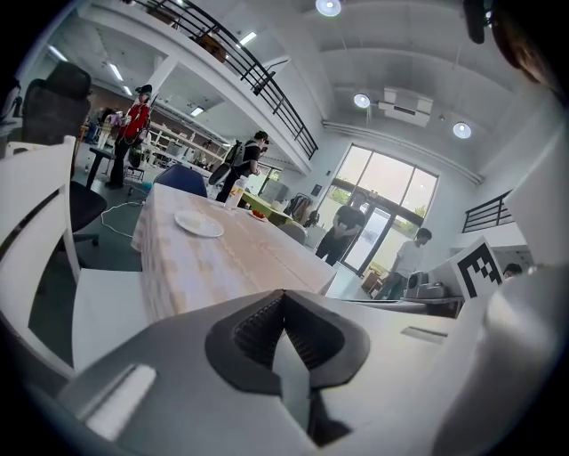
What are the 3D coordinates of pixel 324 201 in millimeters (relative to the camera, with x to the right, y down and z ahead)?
(1401, -835, 4668)

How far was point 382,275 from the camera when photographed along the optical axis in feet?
10.889

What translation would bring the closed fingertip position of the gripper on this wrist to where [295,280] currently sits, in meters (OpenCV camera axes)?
(0.023, 0.107, 0.257)

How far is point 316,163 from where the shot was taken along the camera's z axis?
15.894 ft

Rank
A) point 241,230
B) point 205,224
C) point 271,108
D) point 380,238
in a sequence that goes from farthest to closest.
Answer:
point 380,238, point 271,108, point 241,230, point 205,224

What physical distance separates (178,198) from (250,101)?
3237 millimetres

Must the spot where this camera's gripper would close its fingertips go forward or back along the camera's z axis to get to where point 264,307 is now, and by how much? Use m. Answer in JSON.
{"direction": "back", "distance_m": 0.029}

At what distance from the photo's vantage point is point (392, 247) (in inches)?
136.24

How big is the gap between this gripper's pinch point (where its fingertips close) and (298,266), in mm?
380

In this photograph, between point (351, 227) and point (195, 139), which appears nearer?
point (351, 227)

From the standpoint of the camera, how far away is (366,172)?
4042 mm

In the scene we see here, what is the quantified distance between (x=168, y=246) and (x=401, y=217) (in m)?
5.020

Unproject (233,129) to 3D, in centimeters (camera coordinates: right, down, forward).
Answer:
(-160.4, -297.8, 353.4)

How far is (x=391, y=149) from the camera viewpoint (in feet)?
11.495

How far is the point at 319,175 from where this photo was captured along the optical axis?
4.760 metres

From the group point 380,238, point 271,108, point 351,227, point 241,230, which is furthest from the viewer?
point 380,238

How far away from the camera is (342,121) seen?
13.132 ft

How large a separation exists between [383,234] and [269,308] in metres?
4.680

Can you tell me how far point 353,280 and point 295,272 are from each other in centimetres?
373.5

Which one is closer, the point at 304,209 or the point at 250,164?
the point at 250,164

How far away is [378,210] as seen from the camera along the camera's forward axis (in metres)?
3.776

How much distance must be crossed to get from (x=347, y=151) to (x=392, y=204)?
8.042 ft

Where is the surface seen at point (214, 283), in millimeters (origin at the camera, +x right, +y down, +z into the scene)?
(-122, 102, 208)

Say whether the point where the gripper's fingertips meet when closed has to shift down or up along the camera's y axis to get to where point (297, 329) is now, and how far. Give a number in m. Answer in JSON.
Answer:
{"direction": "down", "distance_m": 0.024}

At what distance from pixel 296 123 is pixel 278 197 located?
8.909 ft

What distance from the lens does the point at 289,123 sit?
11.497 ft

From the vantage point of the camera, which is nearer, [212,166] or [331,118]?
[212,166]
